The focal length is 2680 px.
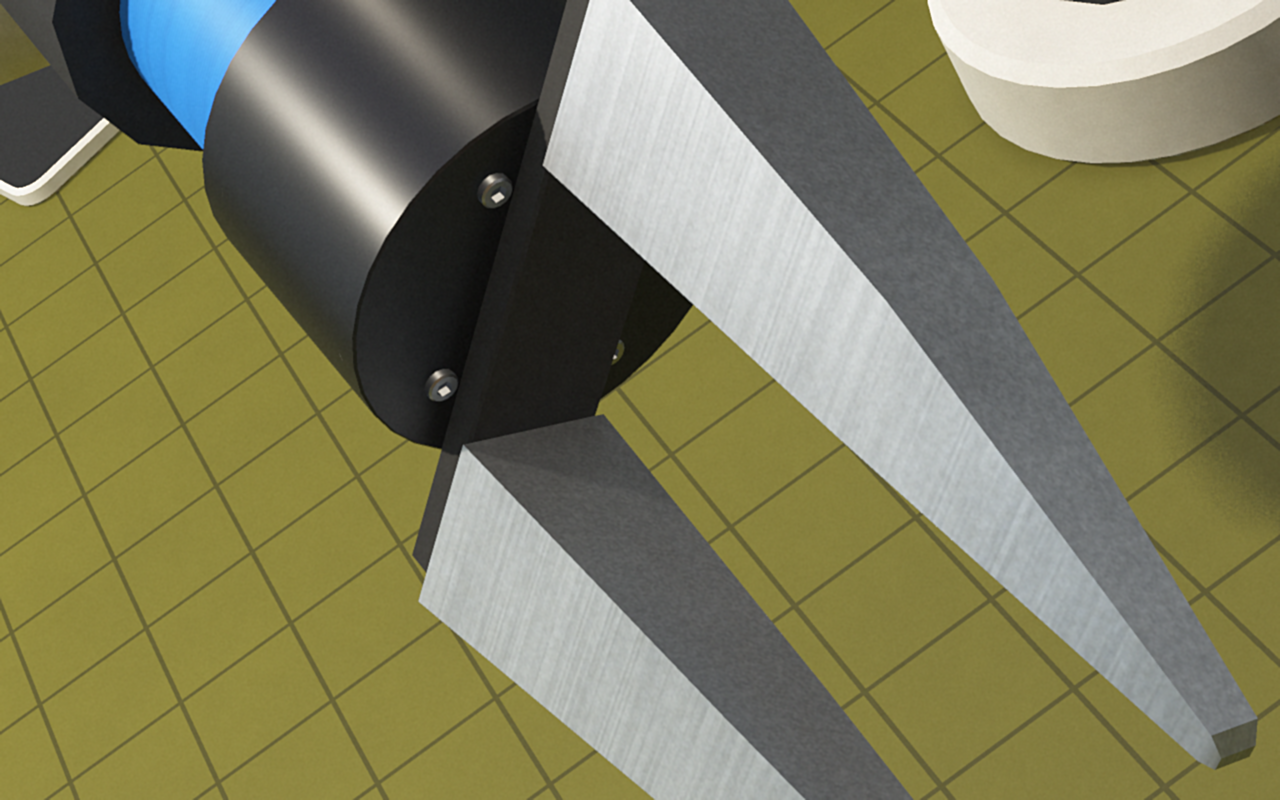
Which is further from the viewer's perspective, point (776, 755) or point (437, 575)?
point (437, 575)

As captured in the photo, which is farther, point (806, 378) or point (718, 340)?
point (718, 340)

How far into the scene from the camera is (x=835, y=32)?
79.0cm

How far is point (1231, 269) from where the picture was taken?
25.67 inches

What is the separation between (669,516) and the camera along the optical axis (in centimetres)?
38.9

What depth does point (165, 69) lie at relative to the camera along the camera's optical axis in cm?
41.3

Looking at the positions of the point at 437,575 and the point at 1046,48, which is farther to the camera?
the point at 1046,48

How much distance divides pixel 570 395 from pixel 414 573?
0.321 m

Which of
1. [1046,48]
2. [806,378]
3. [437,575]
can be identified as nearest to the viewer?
[806,378]

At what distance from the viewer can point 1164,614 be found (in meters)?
0.304

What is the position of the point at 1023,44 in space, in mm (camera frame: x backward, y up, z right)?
(-689, 91, 98)

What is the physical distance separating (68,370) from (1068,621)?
592 millimetres

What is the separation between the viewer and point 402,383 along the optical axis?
0.382 m

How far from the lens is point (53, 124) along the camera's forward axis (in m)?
0.947

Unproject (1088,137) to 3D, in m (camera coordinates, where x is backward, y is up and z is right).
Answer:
(-0.687, 0.067, 0.115)

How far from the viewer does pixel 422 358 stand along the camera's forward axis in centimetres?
38.2

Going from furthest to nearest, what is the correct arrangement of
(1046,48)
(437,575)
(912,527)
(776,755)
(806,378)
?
(1046,48)
(912,527)
(437,575)
(776,755)
(806,378)

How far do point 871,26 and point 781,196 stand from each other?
1.533 ft

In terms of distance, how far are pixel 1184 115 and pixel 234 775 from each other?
294mm

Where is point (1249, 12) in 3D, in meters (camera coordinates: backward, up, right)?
(-0.658, 0.095, 0.150)

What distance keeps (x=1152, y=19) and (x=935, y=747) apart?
0.655 feet

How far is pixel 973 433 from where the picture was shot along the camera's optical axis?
31.2cm

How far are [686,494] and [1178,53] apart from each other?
165mm
